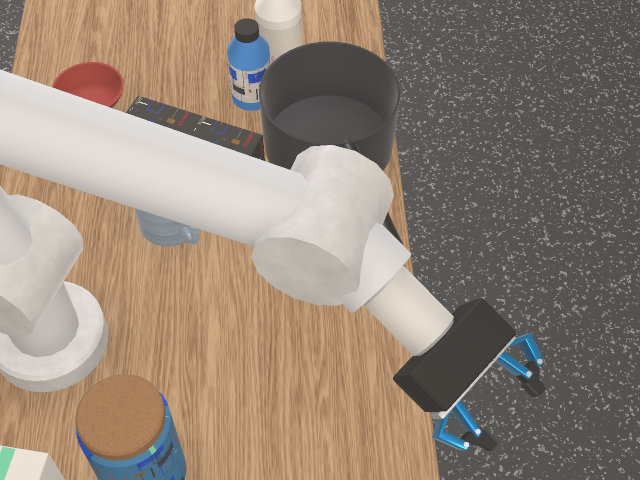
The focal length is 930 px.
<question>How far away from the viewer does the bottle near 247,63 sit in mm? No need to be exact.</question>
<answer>1153 mm from the camera.</answer>
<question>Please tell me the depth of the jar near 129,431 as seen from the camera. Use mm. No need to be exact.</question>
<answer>807 mm.</answer>
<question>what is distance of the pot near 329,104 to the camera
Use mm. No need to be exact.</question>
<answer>About 1224 mm from the camera.</answer>
